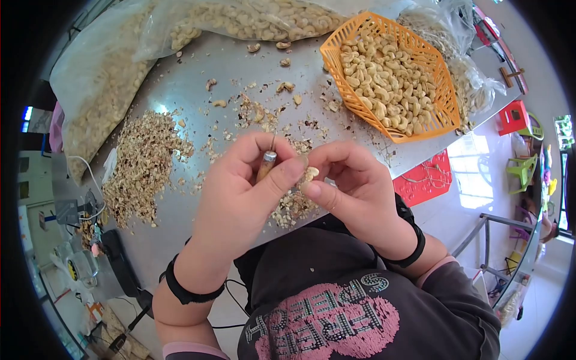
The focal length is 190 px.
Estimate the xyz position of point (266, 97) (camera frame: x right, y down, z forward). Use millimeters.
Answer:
(-50, -140, 250)

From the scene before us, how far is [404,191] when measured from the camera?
0.494m

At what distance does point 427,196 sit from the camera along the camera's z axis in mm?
499

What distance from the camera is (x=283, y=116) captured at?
25.2 centimetres

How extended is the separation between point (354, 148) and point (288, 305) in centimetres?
20.2

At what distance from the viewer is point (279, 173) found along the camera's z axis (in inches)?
5.22

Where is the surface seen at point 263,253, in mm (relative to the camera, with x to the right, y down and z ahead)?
(-71, 124, 346)

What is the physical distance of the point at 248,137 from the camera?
130 mm

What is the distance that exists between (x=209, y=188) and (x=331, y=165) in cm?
11.1

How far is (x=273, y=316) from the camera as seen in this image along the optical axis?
19.0 centimetres

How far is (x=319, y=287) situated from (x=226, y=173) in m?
0.193

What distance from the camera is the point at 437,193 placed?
50.1cm

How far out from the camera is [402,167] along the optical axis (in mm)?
266

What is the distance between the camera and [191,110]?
0.244m

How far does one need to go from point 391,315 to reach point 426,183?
1.612 ft

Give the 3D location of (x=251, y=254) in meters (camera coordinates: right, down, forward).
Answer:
(-0.103, 0.137, 0.373)

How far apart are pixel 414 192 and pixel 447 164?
191 millimetres
